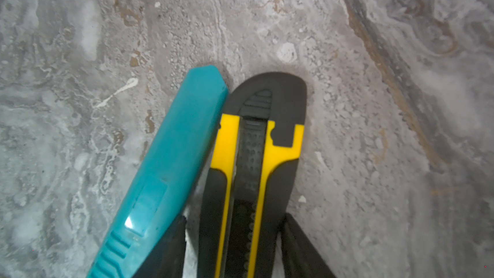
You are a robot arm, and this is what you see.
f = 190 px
<question>If the yellow-and-black utility knife at pixel <255, 155> and the teal plastic utility knife at pixel <160, 185> traded places, would the yellow-and-black utility knife at pixel <255, 155> end up to the right or left of the teal plastic utility knife at pixel <160, 185>?</question>
<answer>left</answer>
<question>To tow the teal plastic utility knife at pixel <160, 185> closer to the centre of the photo, which side of it should the rope be tied to, left or right?</question>
<answer>right</answer>
